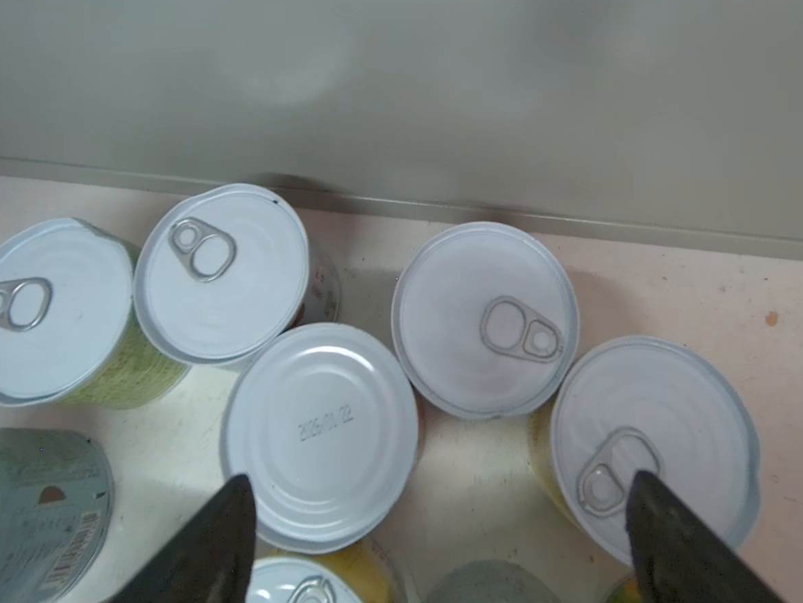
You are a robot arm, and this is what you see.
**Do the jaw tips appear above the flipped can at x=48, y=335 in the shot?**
No.

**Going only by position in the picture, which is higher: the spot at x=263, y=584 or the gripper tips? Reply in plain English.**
The gripper tips are higher in the picture.

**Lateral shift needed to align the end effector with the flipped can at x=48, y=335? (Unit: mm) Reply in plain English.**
That's 160 mm to the left.

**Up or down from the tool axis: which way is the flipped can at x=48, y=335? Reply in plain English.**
Move the gripper down.

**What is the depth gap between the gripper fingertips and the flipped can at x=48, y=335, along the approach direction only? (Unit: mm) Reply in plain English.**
Roughly 95 mm ahead of the tips.

